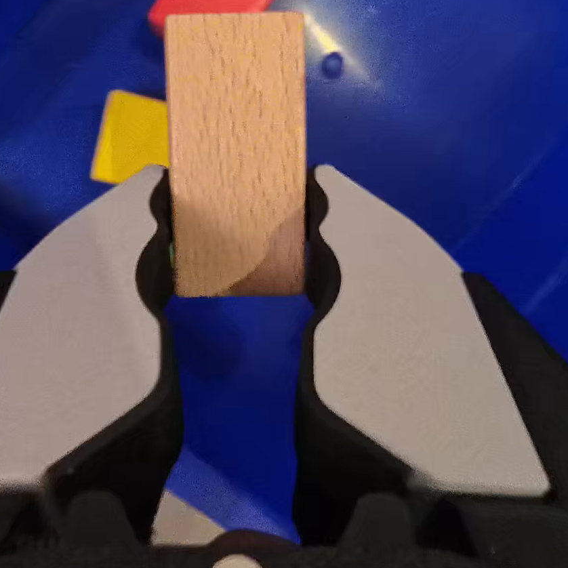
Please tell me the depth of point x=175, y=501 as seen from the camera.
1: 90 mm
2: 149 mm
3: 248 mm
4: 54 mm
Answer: 3: 248 mm
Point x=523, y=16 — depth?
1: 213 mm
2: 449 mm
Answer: 1: 213 mm
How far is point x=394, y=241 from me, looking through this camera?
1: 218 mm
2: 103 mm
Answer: 2: 103 mm
